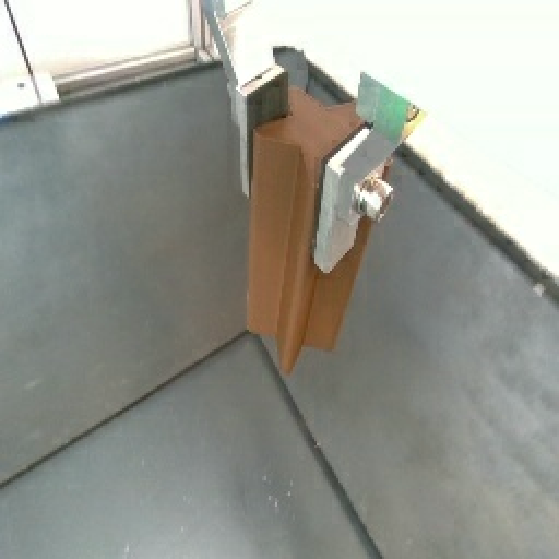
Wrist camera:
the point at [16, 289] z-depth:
28.4 cm
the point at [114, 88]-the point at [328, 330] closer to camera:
The point at [328, 330]
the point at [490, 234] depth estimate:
27.3 cm
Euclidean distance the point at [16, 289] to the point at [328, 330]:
26.3 cm
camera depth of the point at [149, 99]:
32.2 cm
